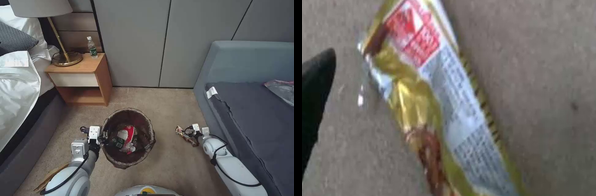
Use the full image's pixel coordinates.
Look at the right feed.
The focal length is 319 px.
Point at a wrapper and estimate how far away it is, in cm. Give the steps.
Pixel: (445, 108)
Endpoints: (406, 139), (484, 103)
Size in pixels = √((484 − 406)² + (139 − 103)²) = 86 px
True size ≈ 4.8 cm
Depth = focal length × true size / size in pixels = 319 × 4.8 / 86 = 17.8 cm
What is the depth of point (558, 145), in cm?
19.6
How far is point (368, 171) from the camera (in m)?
0.199
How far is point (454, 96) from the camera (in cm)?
18.5
